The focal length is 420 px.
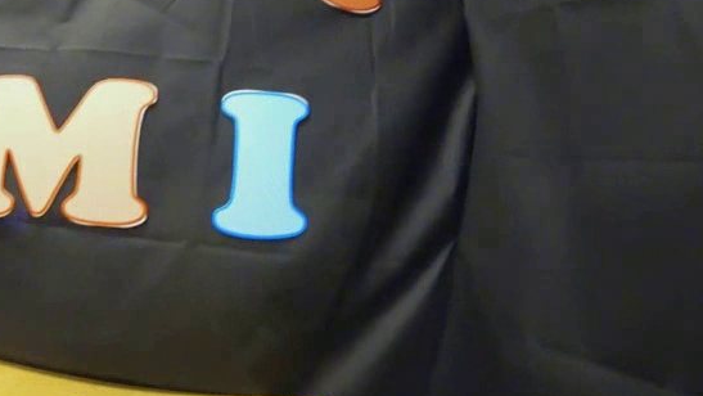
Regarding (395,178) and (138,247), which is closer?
(138,247)

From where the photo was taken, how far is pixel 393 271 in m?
0.901

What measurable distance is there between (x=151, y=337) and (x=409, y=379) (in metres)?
0.627

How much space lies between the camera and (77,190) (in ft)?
2.108

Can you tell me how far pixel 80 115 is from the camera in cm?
64.8

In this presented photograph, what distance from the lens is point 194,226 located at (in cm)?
73.3

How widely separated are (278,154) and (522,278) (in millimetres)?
577

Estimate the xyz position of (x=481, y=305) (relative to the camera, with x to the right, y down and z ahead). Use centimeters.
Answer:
(30.5, 25.0, 86.5)

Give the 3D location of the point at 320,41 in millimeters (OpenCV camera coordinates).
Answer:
(-43, -392, 870)

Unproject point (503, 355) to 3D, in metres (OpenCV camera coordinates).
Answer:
(0.349, 0.346, 0.777)

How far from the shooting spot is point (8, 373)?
1.629 ft

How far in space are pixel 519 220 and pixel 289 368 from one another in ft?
1.974

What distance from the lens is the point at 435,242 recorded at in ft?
3.118

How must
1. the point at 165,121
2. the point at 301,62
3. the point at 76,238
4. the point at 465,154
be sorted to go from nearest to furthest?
the point at 76,238, the point at 165,121, the point at 301,62, the point at 465,154

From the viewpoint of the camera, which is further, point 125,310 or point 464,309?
point 464,309

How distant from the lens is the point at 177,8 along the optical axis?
0.755 meters

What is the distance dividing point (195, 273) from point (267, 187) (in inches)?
9.29

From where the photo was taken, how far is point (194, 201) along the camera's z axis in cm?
73.8

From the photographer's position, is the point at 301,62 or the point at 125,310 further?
the point at 301,62

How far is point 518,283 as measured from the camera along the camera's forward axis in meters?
0.801

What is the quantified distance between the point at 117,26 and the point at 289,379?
940 mm

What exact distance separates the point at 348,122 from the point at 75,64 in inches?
22.85

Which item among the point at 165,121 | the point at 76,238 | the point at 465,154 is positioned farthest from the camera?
the point at 465,154
